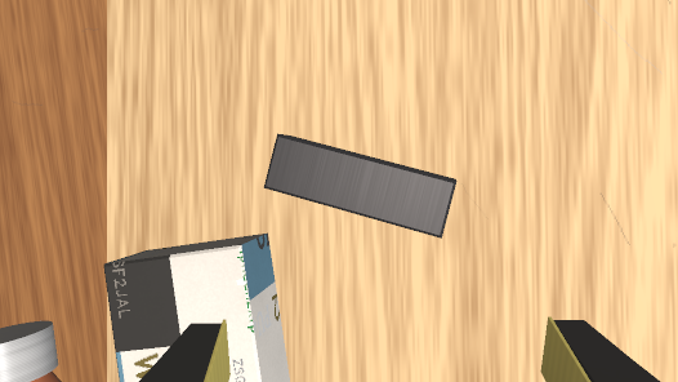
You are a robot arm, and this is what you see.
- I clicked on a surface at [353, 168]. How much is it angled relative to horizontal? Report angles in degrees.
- Roughly 0 deg
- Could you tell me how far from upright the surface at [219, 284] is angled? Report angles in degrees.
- Roughly 90 deg
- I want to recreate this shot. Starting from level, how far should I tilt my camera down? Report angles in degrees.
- Roughly 79 deg
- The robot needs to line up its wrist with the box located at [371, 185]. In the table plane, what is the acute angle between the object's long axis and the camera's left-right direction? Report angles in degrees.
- Roughly 15 deg
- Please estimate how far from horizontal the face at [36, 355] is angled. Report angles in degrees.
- Roughly 80 deg
